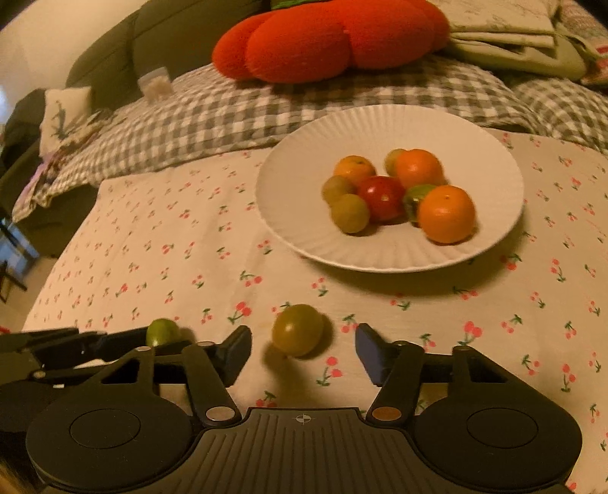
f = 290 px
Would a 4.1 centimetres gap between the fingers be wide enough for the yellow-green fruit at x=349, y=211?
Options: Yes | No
Yes
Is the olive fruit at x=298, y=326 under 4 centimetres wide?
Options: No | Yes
Yes
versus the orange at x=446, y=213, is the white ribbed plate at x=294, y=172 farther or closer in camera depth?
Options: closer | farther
farther
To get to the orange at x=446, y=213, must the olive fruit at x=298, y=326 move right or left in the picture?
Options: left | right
right
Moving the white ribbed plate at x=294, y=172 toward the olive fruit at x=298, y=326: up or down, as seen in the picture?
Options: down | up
down
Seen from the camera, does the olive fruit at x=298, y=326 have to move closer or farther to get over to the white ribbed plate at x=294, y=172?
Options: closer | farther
farther
